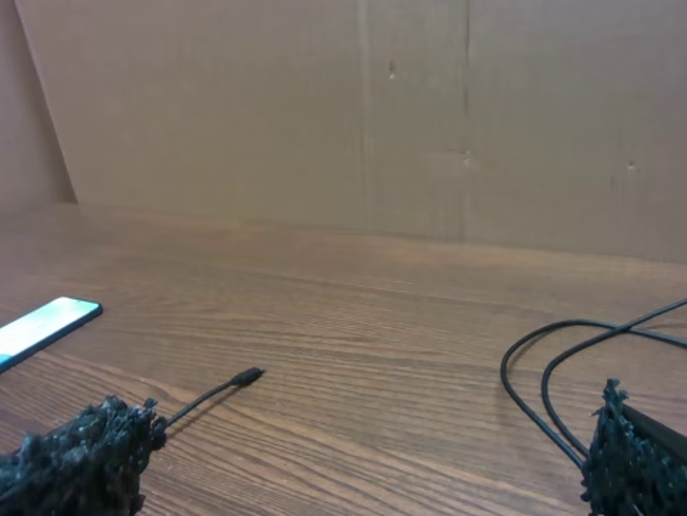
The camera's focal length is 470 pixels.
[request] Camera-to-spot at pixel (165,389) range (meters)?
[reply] 0.417 meters.
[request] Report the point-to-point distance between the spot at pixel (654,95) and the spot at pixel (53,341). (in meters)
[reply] 0.696 meters.
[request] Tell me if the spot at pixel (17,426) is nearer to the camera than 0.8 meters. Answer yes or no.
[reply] Yes.
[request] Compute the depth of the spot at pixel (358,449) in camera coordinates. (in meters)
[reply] 0.331 meters.
